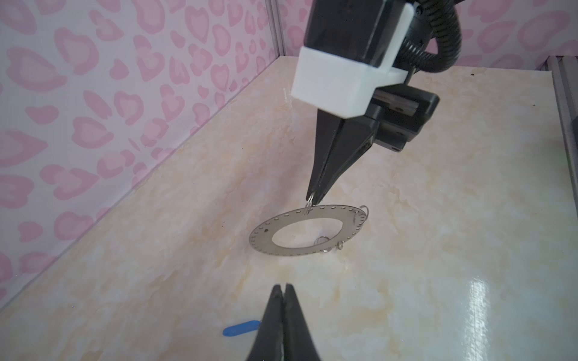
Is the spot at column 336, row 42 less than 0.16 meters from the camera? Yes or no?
yes
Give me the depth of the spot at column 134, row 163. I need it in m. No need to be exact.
0.49 meters
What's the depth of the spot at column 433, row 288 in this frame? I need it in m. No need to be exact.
0.25 meters
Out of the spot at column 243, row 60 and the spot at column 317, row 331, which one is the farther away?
the spot at column 243, row 60
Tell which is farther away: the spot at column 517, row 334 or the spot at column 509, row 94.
the spot at column 509, row 94
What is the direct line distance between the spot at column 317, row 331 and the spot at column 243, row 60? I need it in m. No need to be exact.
0.71 meters
